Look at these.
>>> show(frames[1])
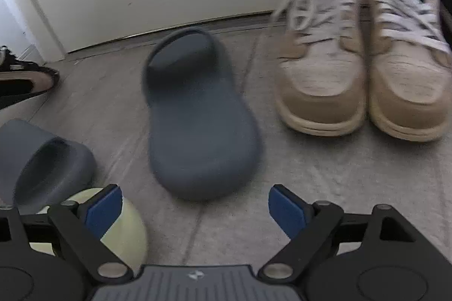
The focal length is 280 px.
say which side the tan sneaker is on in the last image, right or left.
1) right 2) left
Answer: 1
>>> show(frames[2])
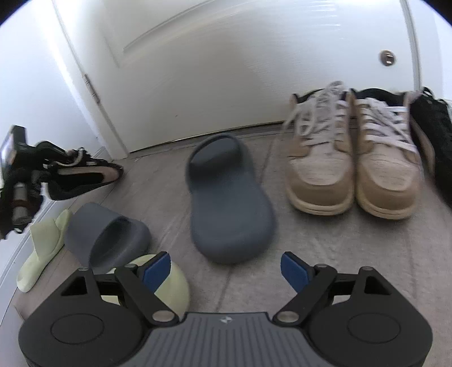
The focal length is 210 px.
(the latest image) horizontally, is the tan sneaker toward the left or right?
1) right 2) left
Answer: 1
